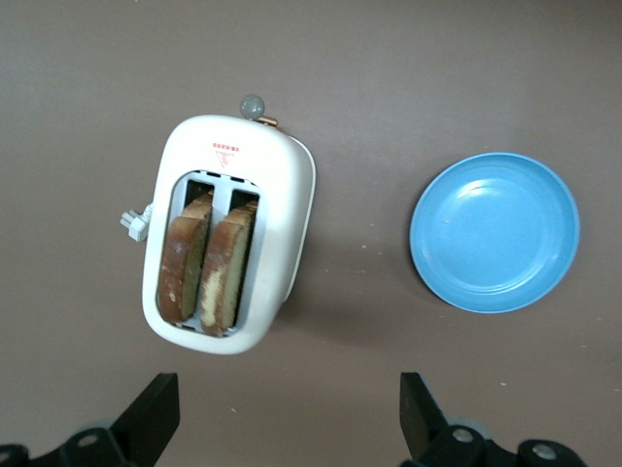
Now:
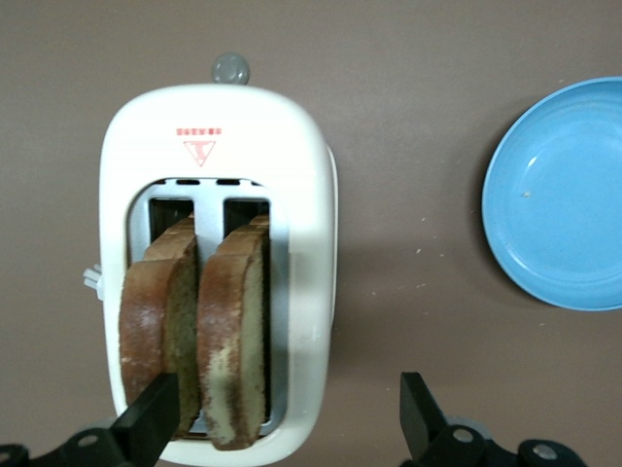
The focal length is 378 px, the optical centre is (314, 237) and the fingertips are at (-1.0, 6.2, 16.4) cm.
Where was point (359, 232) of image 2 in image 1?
[324, 224]
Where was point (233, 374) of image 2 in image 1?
[220, 286]
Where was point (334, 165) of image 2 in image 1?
[314, 175]
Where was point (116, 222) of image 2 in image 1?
[166, 190]
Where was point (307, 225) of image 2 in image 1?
[279, 214]
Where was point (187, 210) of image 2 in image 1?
[207, 188]
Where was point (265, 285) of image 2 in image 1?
[248, 245]
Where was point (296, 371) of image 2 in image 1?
[256, 300]
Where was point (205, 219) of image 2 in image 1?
[219, 198]
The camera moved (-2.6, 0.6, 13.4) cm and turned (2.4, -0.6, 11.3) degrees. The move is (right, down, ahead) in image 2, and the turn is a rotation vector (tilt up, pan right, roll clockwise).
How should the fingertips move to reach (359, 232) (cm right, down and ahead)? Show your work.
Same point in image 1: (324, 224)
Lens distortion: small
With the camera's turn undone = (324, 224) rotated by (-2.4, 0.6, -11.3) degrees = (327, 238)
Shift in x = 327 - 359 = -32 px
Pixels from centre = 327 - 314 = 13 px
Depth = (focal length * move right - pixels from centre * move ahead) / shift = (378 * (-2.6) - 13 * 13.4) / (-32) = (-982.8 - 174.2) / (-32) = -1157 / (-32) = 36.2 cm
Right of the camera = (x - centre x) * depth / focal length = (359 - 314) * 36.2 / 378 = 4.3 cm
Down from the camera = (y - centre y) * depth / focal length = (232 - 237) * 36.2 / 378 = -0.5 cm
From the fingertips = (right, down, depth) - fingertips = (4.3, -0.5, 36.2) - (-1.0, 6.2, 16.4) = (5.3, -6.7, 19.8) cm
Between the fingers? no
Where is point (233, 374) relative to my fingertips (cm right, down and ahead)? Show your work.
Same point in image 1: (220, 286)
Lens distortion: small
With the camera's turn undone = (220, 286) rotated by (-2.4, 0.6, -11.3) degrees = (237, 319)
Shift in y = 319 - 374 = -55 px
Pixels from centre = 319 - 237 = 82 px
Depth = (focal length * move down - pixels from centre * move ahead) / shift = (378 * 0.6 - 82 * 13.4) / (-55) = (226.8 - 1098.8) / (-55) = -872 / (-55) = 15.9 cm
Right of the camera = (x - centre x) * depth / focal length = (233 - 314) * 15.9 / 378 = -3.4 cm
Down from the camera = (y - centre y) * depth / focal length = (374 - 237) * 15.9 / 378 = 5.8 cm
From the fingertips = (right, down, depth) - fingertips = (-3.4, 5.8, 15.9) - (-1.0, 6.2, 16.4) = (-2.4, -0.4, -0.5) cm
Between the fingers? maybe
